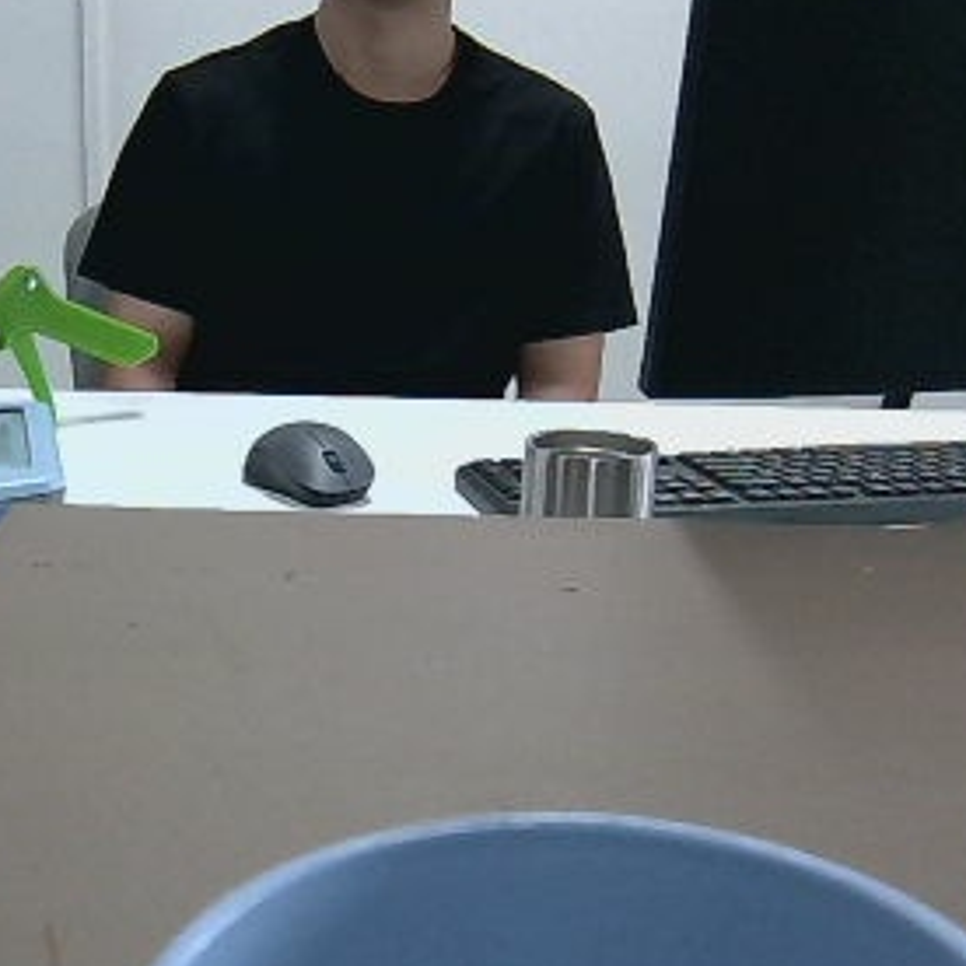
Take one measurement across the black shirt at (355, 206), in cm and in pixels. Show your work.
Real span ~ 48.9 cm
Endpoints: (106, 206), (614, 206)
Span in pixels = 614 - 106 = 508 px
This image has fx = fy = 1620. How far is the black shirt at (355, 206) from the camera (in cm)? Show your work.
Distance = focal length * real span / span in pixels = 1620 * 48.9 / 508 = 155.9 cm
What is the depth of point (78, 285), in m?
1.604
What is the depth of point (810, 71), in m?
0.678
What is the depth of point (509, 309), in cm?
155.2
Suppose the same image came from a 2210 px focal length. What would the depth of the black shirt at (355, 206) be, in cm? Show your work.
Distance = focal length * real span / span in pixels = 2210 * 48.9 / 508 = 212.7 cm
